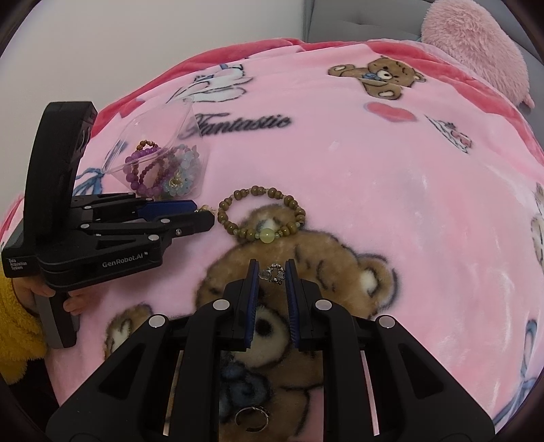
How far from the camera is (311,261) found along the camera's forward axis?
0.148 m

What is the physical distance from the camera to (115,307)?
132mm

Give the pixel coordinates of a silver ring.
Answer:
(252, 417)

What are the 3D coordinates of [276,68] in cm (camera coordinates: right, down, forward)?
(1.2, -34.5, 38.4)

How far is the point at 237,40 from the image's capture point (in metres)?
0.636

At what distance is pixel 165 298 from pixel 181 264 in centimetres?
3.2

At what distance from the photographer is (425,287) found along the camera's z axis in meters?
0.118

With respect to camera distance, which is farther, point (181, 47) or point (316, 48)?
point (181, 47)

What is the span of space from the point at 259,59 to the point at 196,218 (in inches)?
20.72

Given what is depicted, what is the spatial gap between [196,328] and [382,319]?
7.0 cm

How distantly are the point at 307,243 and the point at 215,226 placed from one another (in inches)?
3.15

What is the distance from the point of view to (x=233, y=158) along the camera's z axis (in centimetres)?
22.5

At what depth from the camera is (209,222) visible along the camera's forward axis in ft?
0.567

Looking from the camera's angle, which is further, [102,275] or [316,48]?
[316,48]

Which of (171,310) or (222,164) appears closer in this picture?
(171,310)

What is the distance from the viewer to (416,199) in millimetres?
160

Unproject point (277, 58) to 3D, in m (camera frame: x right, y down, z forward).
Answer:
(0.016, -0.421, 0.426)

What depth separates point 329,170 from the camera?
193 mm
